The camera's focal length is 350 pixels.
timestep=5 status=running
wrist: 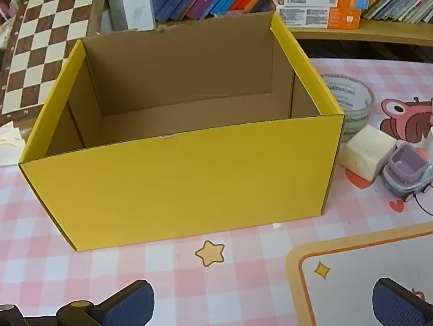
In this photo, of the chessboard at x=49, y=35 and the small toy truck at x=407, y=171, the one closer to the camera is the small toy truck.
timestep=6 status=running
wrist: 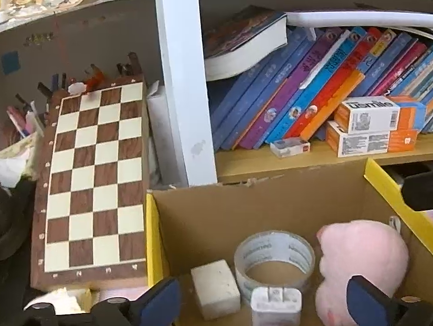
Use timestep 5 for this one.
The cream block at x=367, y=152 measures 1.8 inches across.
